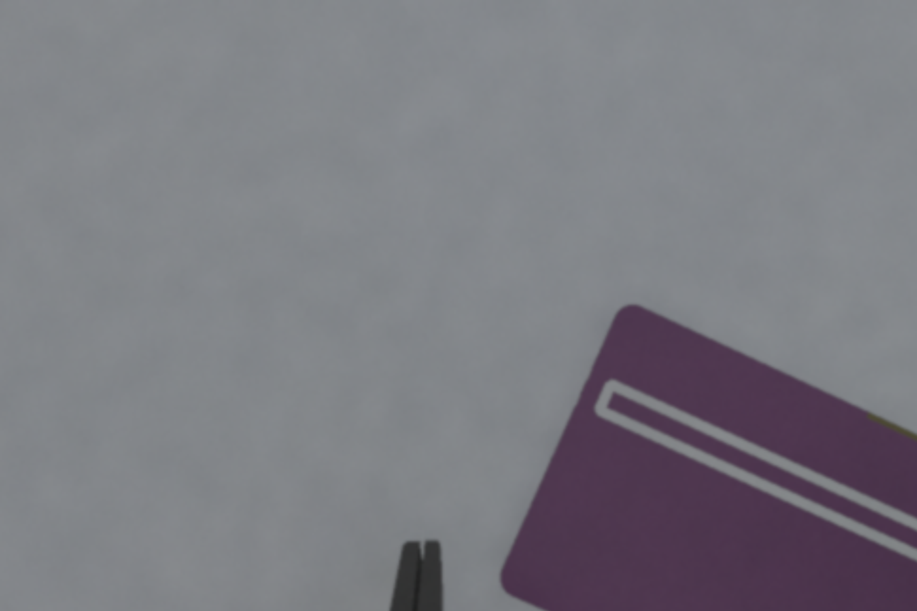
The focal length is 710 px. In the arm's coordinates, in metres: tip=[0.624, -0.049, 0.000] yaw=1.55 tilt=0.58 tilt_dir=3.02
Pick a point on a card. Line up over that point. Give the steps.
Card: pixel (768, 524)
Going straight down, the gripper lands at: (425, 530)
Error right in the picture ≈ 0.060 m
Error up in the picture ≈ -0.001 m
Picture right, in the arm's axes = (cos(yaw), sin(yaw)) = (cos(1.55), sin(1.55)) = (0.021, 1.000)
Picture up, in the arm's axes = (-sin(yaw), cos(yaw)) = (-1.000, 0.021)
Move = error right × picture right + error up × picture up = 0.060 × (0.021, 1.000) + (-0.001) × (-1.000, 0.021) = (0.002, 0.060) m
Goal = tip + move = (0.624, -0.049) + (0.002, 0.060) = (0.626, 0.011) m
Length of the move = √(0.002² + 0.060²) = 0.060 m
Lined up already (within 0.02 m)? 0.060 ≥ 0.02, so no
